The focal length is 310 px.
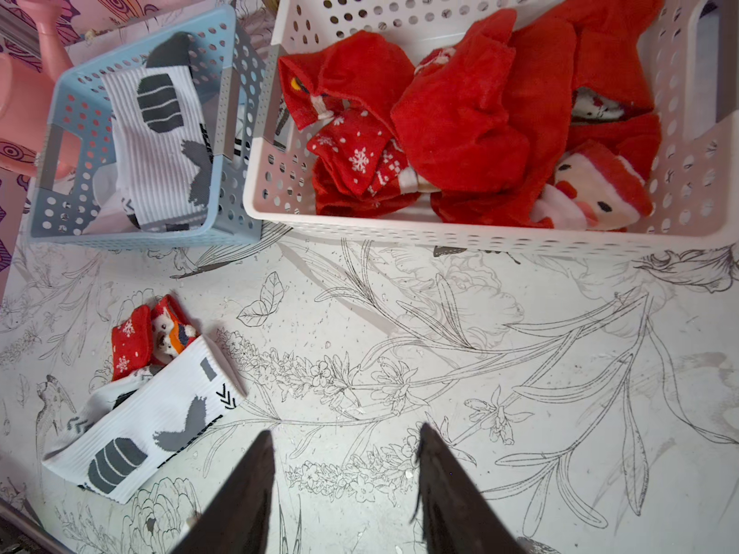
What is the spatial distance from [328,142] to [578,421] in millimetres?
276

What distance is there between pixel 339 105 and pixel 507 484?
325 millimetres

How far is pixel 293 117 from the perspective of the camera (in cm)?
26.9

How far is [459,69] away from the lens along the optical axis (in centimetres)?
20.7

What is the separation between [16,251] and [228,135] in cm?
54.1

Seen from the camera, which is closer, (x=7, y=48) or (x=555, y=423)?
(x=555, y=423)

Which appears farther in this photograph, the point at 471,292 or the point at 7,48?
the point at 7,48

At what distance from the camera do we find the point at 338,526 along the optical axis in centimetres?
27.3

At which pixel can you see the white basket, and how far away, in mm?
(486, 235), 193 mm

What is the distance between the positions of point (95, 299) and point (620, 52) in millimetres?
608

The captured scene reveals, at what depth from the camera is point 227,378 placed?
310mm

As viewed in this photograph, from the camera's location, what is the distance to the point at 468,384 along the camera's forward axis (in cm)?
25.8

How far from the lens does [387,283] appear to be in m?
0.288

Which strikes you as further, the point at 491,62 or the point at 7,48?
the point at 7,48

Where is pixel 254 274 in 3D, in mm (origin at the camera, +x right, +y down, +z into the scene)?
(-128, -3, 334)

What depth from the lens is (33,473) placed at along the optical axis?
40.4 centimetres

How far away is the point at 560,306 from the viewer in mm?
247

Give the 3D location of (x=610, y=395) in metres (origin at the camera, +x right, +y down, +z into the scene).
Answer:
(0.165, 0.077, 0.232)
